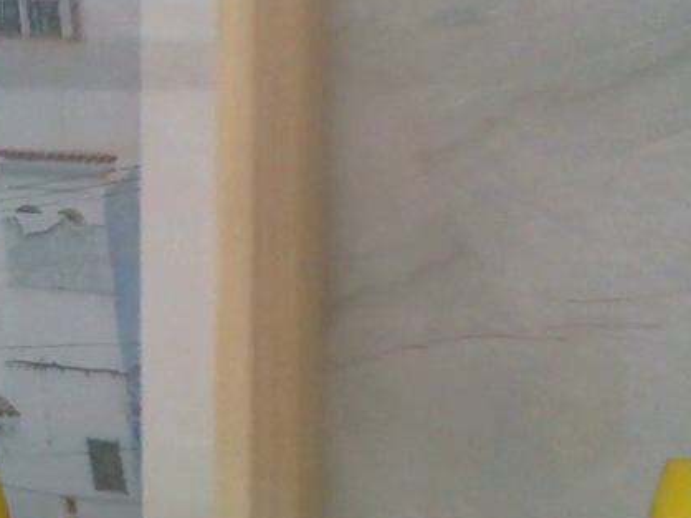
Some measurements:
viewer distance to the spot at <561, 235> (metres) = 0.150
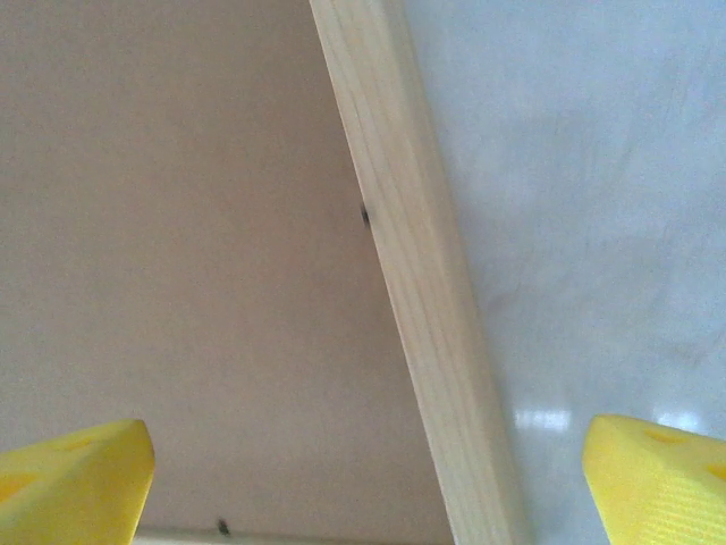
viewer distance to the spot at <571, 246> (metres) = 0.128
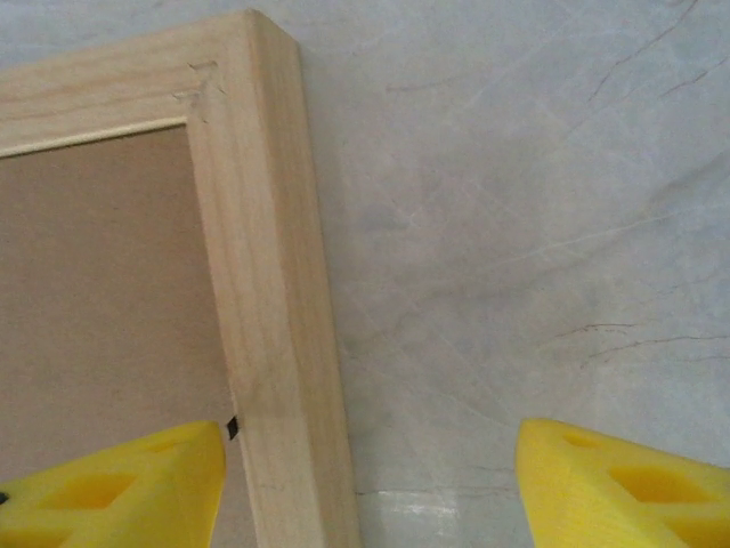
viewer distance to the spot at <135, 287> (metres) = 0.126
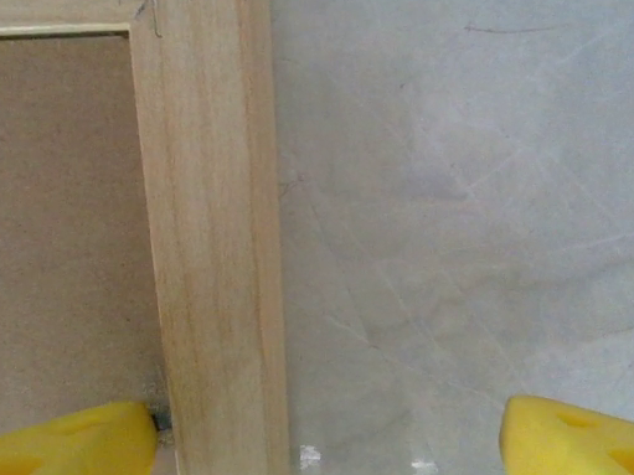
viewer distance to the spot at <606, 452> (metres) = 0.069
